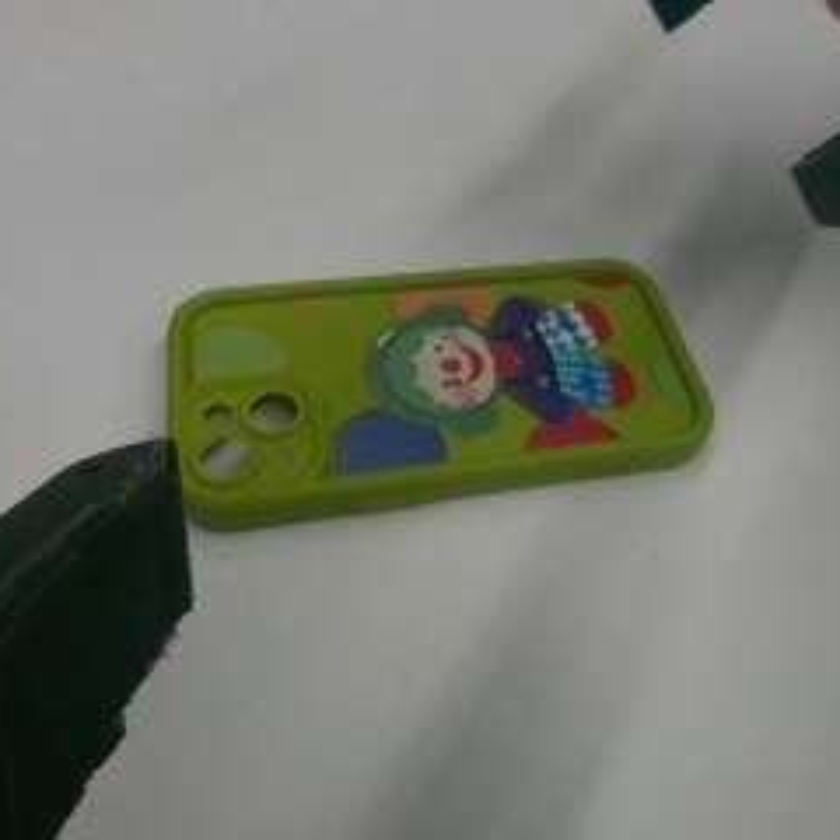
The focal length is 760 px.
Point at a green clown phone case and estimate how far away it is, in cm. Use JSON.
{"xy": [376, 393], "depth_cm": 21.3}
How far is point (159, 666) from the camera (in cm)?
17.4
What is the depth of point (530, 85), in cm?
33.3
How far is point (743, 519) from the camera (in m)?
0.215
